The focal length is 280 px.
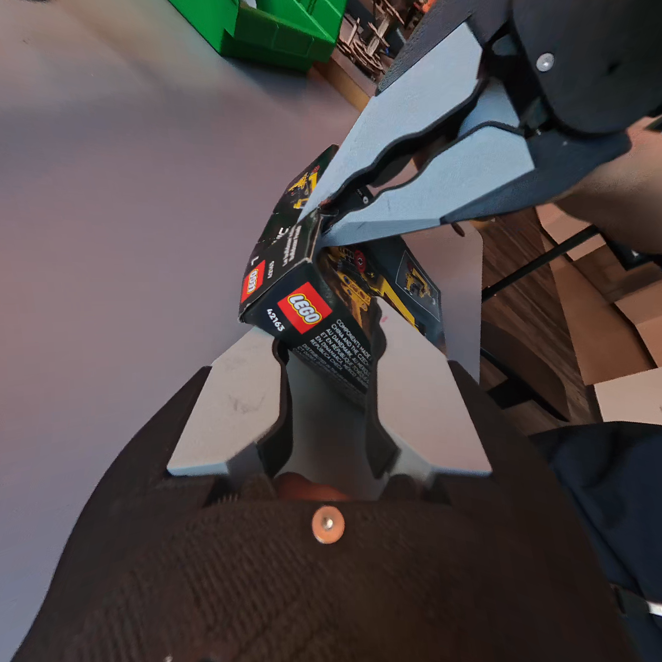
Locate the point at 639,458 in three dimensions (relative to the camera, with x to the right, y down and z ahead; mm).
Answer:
(334, 138, 300)

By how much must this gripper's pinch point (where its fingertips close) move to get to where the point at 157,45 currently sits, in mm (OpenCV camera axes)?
(-162, -252, 107)

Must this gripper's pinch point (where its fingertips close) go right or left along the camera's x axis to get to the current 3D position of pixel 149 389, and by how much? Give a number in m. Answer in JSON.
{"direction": "left", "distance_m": 0.084}

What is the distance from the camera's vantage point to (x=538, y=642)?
0.038 m

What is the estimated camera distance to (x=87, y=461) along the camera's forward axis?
0.352 ft

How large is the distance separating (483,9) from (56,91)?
246 millimetres

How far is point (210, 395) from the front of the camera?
0.265ft

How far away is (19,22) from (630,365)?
5.195 m

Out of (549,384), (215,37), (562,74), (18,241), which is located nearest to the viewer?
(562,74)

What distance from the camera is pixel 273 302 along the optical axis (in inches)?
4.01

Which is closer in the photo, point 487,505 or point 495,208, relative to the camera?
point 487,505

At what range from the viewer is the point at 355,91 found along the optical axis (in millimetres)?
470

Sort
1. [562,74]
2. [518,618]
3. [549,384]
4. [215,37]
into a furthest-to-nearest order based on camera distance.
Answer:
[549,384]
[215,37]
[562,74]
[518,618]

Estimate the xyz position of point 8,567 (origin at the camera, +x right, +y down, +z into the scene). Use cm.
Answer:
(-10.1, 7.4, 8.7)

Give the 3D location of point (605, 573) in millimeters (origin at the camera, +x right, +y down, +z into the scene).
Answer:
(251, 221, 254)

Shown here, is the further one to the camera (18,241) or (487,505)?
(18,241)

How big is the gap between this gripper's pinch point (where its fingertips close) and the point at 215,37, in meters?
0.362

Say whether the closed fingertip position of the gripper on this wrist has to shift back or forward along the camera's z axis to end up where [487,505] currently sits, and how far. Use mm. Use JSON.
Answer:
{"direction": "back", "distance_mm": 96}

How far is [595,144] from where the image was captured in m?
0.110

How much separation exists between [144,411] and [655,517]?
17.08 inches

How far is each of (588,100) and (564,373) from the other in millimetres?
3051

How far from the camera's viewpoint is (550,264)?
4223 millimetres

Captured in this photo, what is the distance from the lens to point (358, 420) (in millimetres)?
183

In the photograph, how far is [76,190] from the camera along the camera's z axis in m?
0.155

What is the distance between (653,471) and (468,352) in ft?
0.722

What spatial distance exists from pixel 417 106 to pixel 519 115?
46mm

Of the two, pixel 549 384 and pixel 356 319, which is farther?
pixel 549 384
